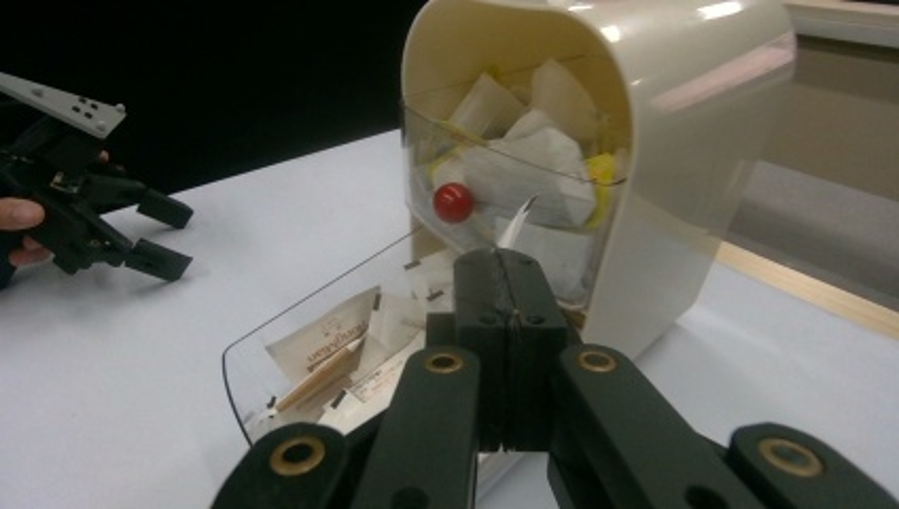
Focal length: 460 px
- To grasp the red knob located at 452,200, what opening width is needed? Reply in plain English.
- The true width of the red knob located at 452,200 is 1.7 cm.
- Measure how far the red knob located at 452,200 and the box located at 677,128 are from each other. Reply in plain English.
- Between the red knob located at 452,200 and the box located at 677,128, the distance is 8.6 cm.
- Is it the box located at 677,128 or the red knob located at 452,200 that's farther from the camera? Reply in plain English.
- Depth comparison of the box located at 677,128 and the red knob located at 452,200: the farther is the red knob.
